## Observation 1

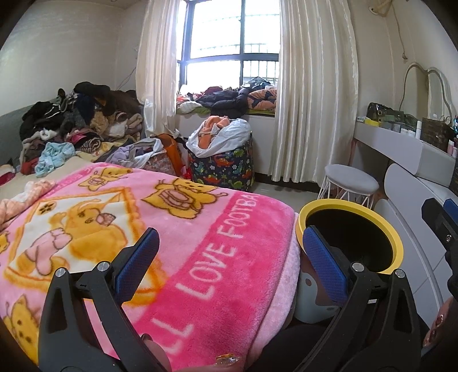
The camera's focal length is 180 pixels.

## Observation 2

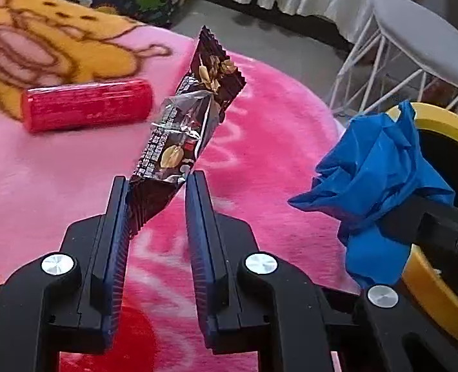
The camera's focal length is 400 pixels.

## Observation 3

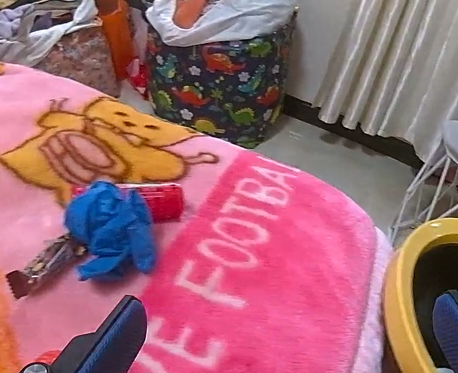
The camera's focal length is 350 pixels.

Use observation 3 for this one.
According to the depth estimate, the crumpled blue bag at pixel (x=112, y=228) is 21.8 cm from the camera.
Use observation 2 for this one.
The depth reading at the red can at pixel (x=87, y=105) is 24.4 cm.
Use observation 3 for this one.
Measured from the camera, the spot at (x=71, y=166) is 30.6 cm away.
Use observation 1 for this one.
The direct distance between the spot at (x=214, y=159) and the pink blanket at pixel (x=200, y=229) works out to 93.3 cm.
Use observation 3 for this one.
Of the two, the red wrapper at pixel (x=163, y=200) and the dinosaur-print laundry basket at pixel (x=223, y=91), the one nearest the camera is the red wrapper.
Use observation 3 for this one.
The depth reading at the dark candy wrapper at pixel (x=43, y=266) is 20.9 cm.
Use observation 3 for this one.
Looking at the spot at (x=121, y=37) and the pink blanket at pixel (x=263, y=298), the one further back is the spot at (x=121, y=37).
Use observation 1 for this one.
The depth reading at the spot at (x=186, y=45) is 202.1 cm.
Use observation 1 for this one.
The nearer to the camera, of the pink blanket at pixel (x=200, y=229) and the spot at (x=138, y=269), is the spot at (x=138, y=269).
